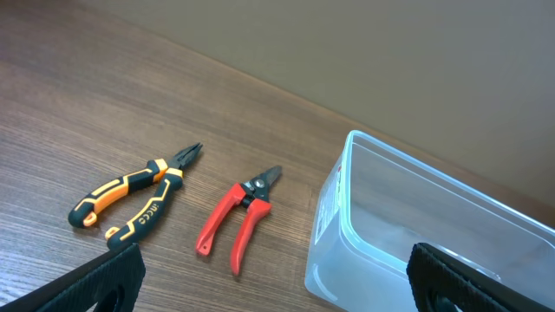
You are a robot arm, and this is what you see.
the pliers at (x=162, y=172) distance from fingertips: 0.228 meters
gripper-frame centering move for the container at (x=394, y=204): right by 0.153 meters; down by 0.149 meters
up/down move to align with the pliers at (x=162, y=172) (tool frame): down by 0.069 meters
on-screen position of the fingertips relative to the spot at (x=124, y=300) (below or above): above
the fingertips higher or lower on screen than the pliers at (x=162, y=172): lower
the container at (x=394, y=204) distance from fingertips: 0.318 meters
